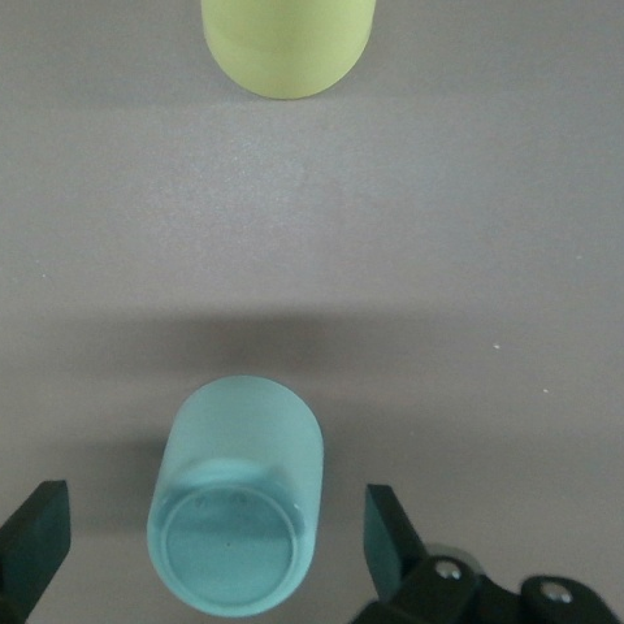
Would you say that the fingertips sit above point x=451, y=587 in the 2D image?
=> yes
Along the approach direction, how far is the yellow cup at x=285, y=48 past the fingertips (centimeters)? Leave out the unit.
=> 4.2
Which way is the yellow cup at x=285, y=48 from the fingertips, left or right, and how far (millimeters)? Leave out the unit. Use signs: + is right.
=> 22
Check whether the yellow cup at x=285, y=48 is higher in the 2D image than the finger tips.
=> yes
